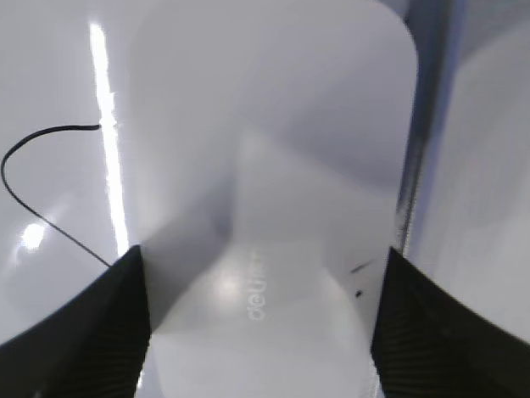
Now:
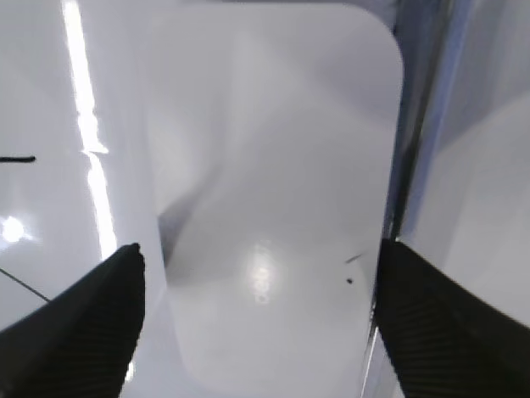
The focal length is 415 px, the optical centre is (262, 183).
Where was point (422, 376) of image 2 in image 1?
on the gripper
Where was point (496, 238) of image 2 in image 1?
[515, 204]
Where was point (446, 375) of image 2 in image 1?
on the gripper
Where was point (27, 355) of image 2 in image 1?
on the gripper
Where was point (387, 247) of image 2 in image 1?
on the gripper
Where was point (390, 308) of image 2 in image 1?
on the gripper
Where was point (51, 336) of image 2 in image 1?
on the gripper
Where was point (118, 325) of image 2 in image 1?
on the gripper
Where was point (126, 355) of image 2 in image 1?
on the gripper
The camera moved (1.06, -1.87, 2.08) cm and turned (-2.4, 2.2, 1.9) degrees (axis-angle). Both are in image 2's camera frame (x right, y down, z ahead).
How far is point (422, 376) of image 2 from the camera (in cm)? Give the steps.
Match in image 1: it moves with the camera, so can't triangulate
Depth ≈ 9.2 cm
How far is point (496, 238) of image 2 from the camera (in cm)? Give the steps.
Match in image 1: (515, 204)
Lens distortion: small
Without the rotation = (515, 204) rotated by (2.4, -2.2, -1.9) degrees = (494, 178)
Parallax in y = 178 - 238 = -60 px
Pixels from centre = 178 - 183 = -5 px
Depth = (focal length × move down - pixels from centre × move ahead) / parallax = (415 × (-1.87) - (-5) × 2.08) / (-60) = (-776.05 - (-10.4)) / (-60) = -765.65 / (-60) = 12.8 cm
